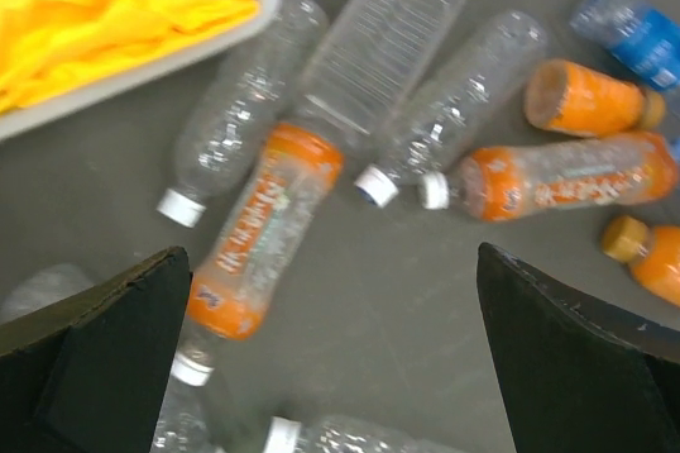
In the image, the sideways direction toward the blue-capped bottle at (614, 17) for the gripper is right.
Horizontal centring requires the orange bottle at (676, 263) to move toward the left.
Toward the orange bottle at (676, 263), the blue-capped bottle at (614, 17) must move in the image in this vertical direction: down.
